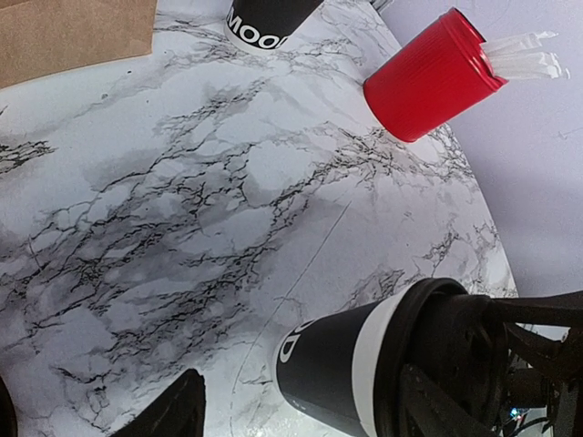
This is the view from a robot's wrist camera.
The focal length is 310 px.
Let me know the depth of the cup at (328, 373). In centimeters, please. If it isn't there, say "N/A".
12.7 cm
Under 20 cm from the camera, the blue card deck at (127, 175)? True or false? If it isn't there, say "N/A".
N/A
